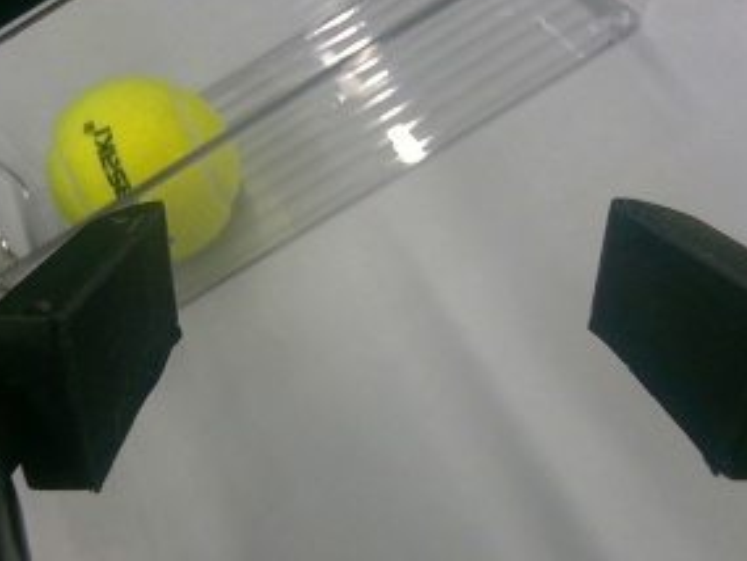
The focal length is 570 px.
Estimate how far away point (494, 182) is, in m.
0.22
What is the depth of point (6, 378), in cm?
6.7
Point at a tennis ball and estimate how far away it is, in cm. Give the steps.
Pixel: (134, 121)
Edge pixels: (56, 130), (237, 193)
Span in the image = √((237 - 56)² + (193 - 130)²) = 192 px
True span ≈ 6.3 cm
Distance from the camera = focal length × true span / span in the image = 570 × 6.3 / 192 = 18.7 cm
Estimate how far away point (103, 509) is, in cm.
20.5
